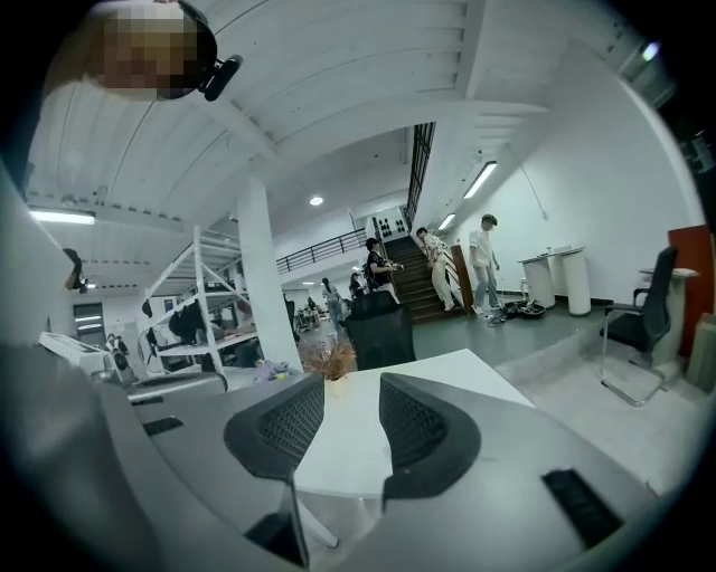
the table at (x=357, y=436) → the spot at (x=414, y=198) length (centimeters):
536
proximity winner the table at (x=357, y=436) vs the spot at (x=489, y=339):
table at (x=357, y=436)
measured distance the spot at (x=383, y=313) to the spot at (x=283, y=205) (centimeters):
643
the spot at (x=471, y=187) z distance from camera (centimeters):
238
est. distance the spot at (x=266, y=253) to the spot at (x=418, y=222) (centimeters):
444
